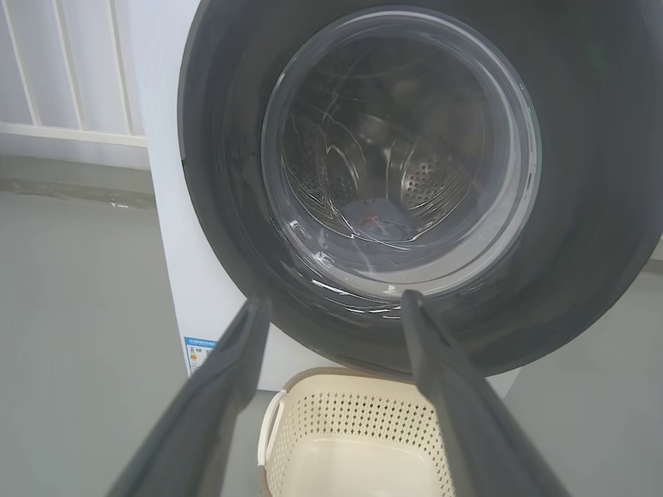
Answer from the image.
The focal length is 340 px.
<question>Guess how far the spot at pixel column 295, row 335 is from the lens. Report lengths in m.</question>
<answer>0.452 meters</answer>
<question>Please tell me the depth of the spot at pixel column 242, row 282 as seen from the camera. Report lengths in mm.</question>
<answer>445 millimeters</answer>
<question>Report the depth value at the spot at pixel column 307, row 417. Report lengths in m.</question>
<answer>0.528 meters</answer>
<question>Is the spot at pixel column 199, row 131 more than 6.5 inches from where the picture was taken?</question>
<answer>yep</answer>
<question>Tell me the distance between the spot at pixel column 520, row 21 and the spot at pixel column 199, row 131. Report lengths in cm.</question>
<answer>33.1 centimeters</answer>
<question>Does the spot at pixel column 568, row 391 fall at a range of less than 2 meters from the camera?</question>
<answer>yep</answer>
